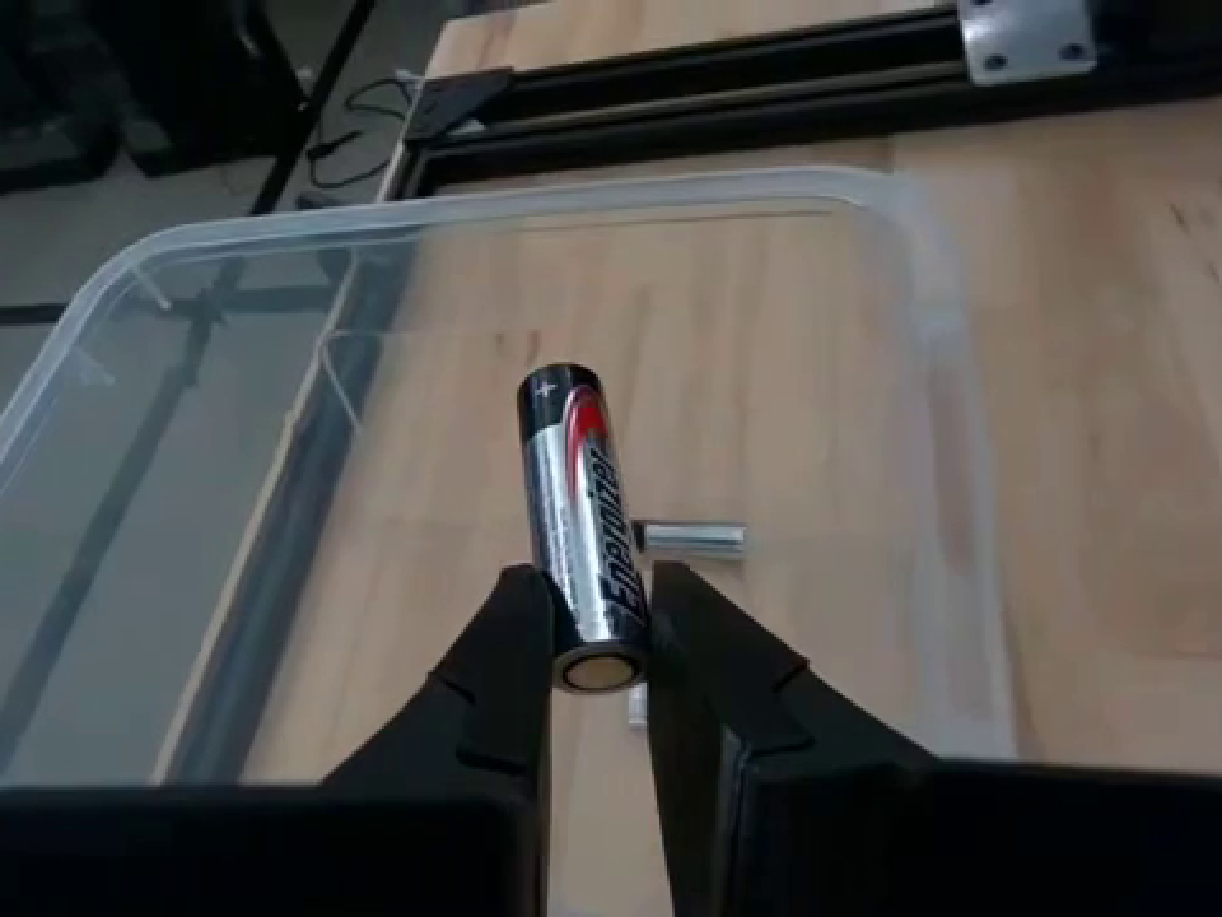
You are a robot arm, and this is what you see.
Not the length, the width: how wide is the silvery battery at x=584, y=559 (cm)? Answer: 1.3
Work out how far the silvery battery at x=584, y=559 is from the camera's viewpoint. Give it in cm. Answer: 10.0
